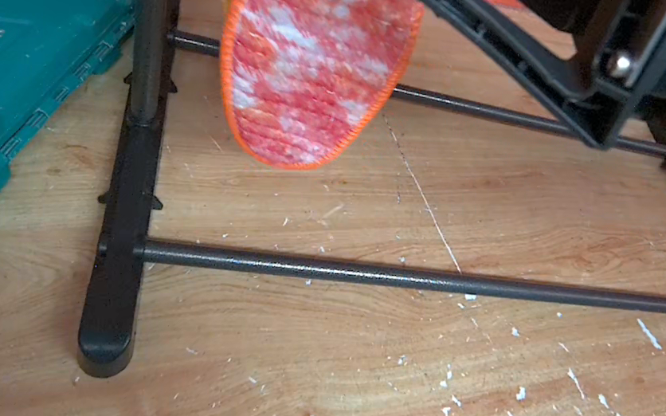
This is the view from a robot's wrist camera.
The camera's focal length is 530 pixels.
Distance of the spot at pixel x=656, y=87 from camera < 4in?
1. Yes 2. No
2. No
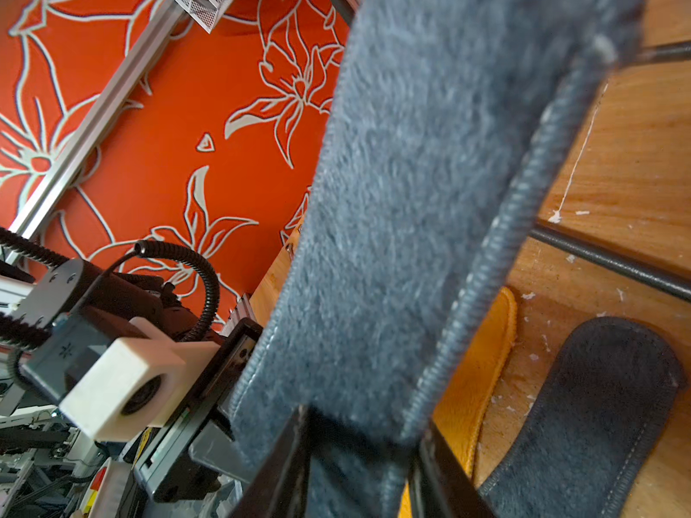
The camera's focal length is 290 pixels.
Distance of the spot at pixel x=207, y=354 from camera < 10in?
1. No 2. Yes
2. Yes
